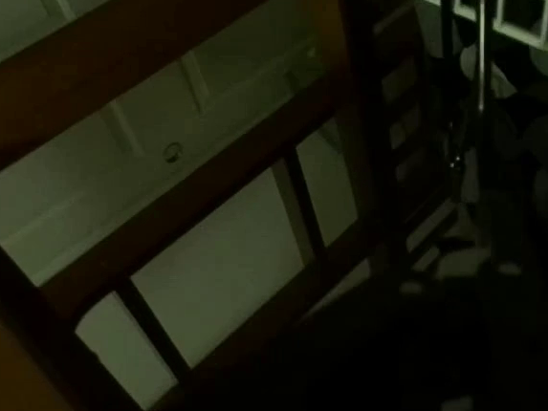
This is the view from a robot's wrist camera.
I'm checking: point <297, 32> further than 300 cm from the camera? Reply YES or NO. NO.
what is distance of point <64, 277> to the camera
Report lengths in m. Roughly 0.899 m.
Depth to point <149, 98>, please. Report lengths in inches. Roughly 66.1 in.
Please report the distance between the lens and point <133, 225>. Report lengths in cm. Roughly 93.0 cm.
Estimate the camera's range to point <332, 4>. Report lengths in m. Roughly 0.847 m.
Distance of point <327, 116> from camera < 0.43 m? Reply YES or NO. NO.
